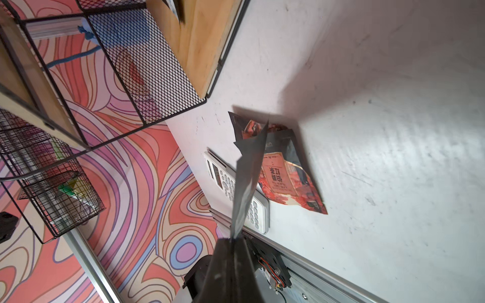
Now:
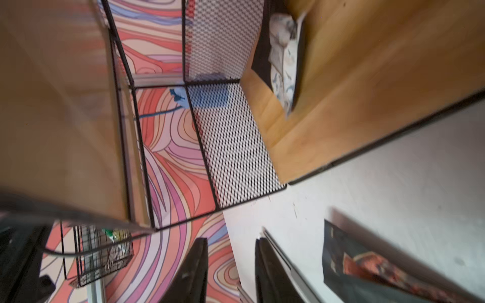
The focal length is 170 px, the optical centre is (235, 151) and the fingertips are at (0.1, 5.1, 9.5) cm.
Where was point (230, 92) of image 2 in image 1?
[146, 22]
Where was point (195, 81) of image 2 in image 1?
[95, 7]
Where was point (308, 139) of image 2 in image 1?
[199, 46]
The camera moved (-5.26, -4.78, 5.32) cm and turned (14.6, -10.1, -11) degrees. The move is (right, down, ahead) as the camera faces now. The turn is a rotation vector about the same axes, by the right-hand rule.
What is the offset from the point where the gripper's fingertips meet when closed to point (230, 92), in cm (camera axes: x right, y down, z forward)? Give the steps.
In image 1: (146, 22)
Lens distortion: small, but non-square pixels can throw off triangulation
Depth by eye ≈ 24.2 cm
Right of the camera ≈ -0.8 cm
Down from the camera ≈ -7.8 cm
Offset = (right, down, depth) - fingertips = (-0.8, -7.8, 24.2) - (0.1, 5.1, 9.5) = (-0.9, -12.9, 14.7) cm
Between the fingers? no
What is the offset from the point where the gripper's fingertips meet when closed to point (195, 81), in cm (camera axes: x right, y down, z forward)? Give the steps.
In image 1: (95, 7)
Lens distortion: small, but non-square pixels can throw off triangulation
Depth by eye ≈ 23.2 cm
Right of the camera ≈ -5.4 cm
Down from the camera ≈ -9.0 cm
Offset = (right, down, depth) - fingertips = (-5.4, -9.0, 23.2) - (0.1, 5.1, 9.5) = (-5.5, -14.1, 13.7) cm
Between the fingers? no
